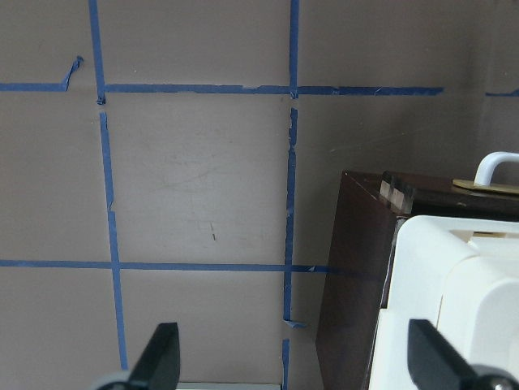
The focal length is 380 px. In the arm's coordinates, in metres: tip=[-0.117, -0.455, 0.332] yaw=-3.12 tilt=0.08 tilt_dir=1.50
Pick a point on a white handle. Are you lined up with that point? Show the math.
White handle: at (495, 158)
Spot straight below the gripper: (274, 189)
Offset right in the image ≈ 0.200 m
Offset up in the image ≈ 0.050 m
Image right, in the arm's axes = (cos(yaw), sin(yaw)) = (cos(-3.12), sin(-3.12)) = (-1.000, -0.022)
Image up, in the arm's axes = (-sin(yaw), cos(yaw)) = (0.022, -1.000)
Move = offset right × image right + offset up × image up = 0.200 × (-1.000, -0.022) + 0.050 × (0.022, -1.000) = (-0.199, -0.054) m
Target = tip + move = (-0.117, -0.455) + (-0.199, -0.054) = (-0.316, -0.509) m
Length of the move = √((-0.199)² + (-0.054)²) = 0.206 m
Lined up (within 0.02 m)? 0.206 ≥ 0.02, so no
